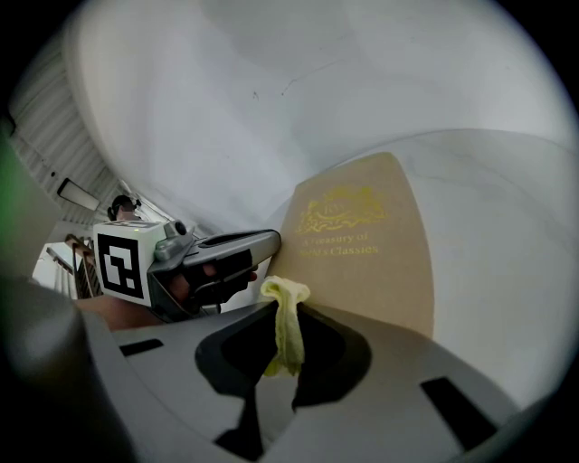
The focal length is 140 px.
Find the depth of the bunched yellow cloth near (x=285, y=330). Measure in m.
~0.086 m

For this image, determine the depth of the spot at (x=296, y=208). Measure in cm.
~19.3 cm

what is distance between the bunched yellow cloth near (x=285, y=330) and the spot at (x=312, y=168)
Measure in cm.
~38.7 cm

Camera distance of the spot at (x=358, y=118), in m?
~0.210 m

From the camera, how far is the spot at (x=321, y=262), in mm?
~123 mm

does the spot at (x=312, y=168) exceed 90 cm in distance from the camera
nope

